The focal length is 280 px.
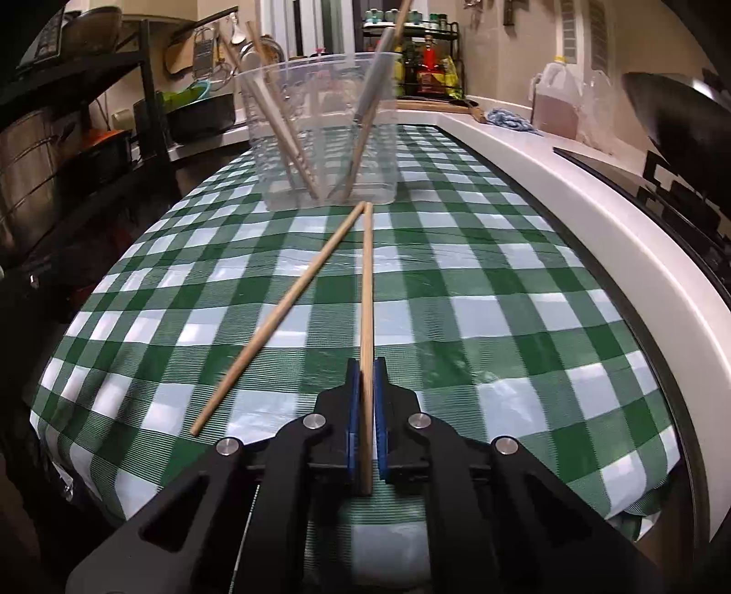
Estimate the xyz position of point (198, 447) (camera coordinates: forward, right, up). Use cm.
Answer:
(9.9, -7.7, -6.8)

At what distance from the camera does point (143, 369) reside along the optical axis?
13.2cm

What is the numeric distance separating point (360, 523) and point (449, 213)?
25.1 centimetres

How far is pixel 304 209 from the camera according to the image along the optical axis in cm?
26.9

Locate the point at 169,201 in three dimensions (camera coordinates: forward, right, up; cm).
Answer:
(71.9, -64.3, 32.1)

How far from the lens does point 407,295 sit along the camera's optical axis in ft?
0.556

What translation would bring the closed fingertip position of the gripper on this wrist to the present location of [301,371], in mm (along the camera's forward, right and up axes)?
(5, -33, 1)

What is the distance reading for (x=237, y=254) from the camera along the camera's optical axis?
216mm

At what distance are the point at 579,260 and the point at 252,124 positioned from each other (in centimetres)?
32.4

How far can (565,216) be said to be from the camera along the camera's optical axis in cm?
20.0

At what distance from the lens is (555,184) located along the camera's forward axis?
20.6cm

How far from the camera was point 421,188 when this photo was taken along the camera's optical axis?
0.987ft

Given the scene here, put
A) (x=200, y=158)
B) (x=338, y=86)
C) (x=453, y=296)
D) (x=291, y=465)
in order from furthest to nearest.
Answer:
1. (x=200, y=158)
2. (x=338, y=86)
3. (x=453, y=296)
4. (x=291, y=465)

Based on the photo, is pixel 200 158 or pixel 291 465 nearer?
pixel 291 465

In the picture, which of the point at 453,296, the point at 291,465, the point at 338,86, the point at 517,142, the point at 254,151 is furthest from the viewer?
the point at 517,142

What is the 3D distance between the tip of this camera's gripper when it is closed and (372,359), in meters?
0.008

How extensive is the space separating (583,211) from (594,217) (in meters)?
0.015

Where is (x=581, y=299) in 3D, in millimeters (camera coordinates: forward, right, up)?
(158, 155, 0)

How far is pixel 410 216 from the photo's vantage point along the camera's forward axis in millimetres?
246

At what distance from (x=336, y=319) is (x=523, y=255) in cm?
15.4

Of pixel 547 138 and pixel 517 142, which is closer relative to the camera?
pixel 517 142

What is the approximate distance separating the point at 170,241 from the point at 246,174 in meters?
0.215

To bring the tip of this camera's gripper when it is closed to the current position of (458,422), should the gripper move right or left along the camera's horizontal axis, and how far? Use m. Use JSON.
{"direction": "right", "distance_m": 0.040}

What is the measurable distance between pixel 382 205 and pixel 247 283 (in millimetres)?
153

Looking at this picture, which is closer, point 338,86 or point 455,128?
point 338,86

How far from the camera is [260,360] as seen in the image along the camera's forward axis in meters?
0.138

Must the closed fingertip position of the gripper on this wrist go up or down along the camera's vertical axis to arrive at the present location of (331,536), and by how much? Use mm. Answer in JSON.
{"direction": "down", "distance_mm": 50}
